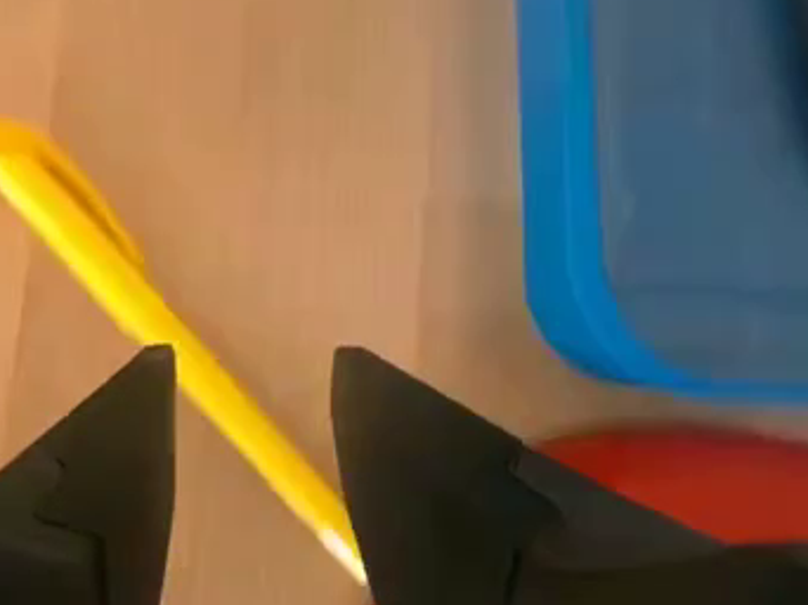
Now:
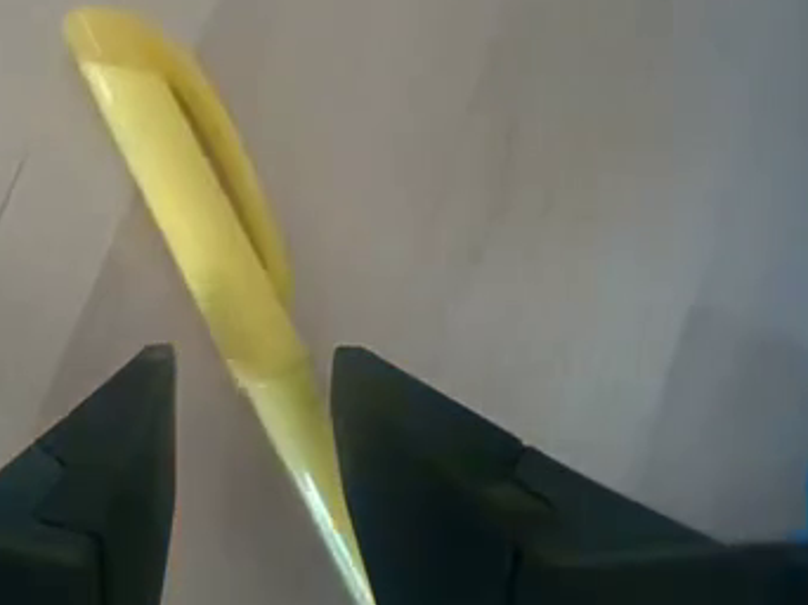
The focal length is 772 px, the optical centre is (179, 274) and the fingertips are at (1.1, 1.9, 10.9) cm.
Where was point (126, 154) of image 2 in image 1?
[28, 218]
